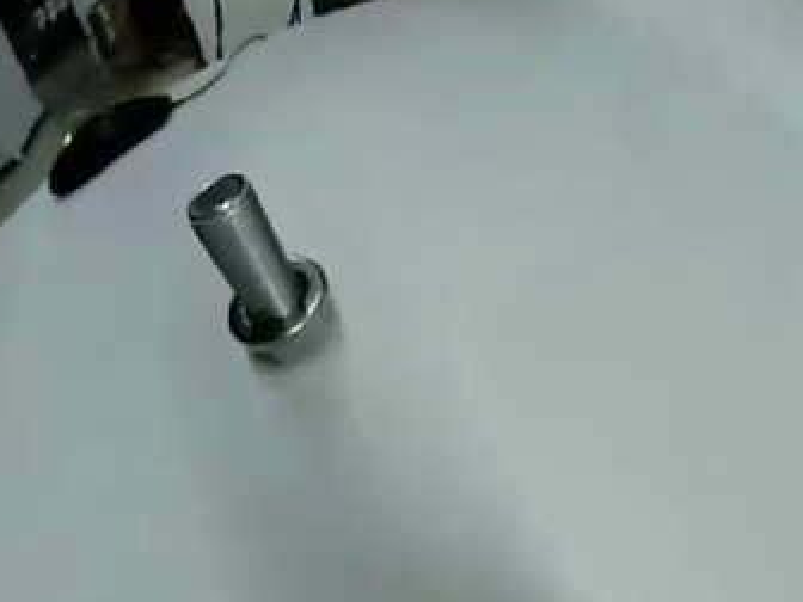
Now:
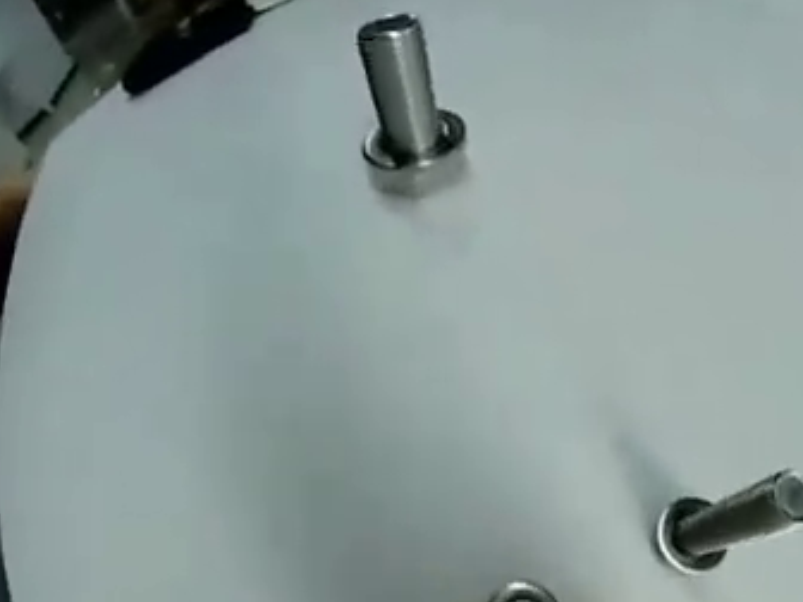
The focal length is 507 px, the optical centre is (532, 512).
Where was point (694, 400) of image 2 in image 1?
[563, 592]
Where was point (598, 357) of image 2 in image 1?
[461, 553]
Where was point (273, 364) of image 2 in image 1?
[168, 556]
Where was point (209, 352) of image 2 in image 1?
[114, 534]
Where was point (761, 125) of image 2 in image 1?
[668, 220]
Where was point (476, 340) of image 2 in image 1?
[342, 540]
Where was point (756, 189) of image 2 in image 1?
[653, 311]
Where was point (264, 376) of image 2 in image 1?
[161, 567]
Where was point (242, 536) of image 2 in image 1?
out of view
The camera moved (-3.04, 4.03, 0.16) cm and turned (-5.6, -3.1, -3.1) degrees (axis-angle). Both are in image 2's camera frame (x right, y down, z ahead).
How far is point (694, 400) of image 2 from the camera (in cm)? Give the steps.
In image 1: (563, 592)
Lens distortion: too large to triangulate
Depth ≈ 13.4 cm
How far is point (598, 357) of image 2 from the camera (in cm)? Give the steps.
In image 1: (461, 553)
Lens distortion: small
With the camera's turn undone = (461, 553) rotated by (5.6, 3.1, 3.1) degrees = (488, 500)
Shift in y = 500 - 357 = 143 px
Pixels from centre = 500 - 512 = -12 px
Depth = (focal length × move down - pixels from centre × move ahead) / shift = (507 × 4.03 - (-12) × 0.16) / 143 = (2043.21 - (-1.92)) / 143 = 2045.13 / 143 = 14.3 cm
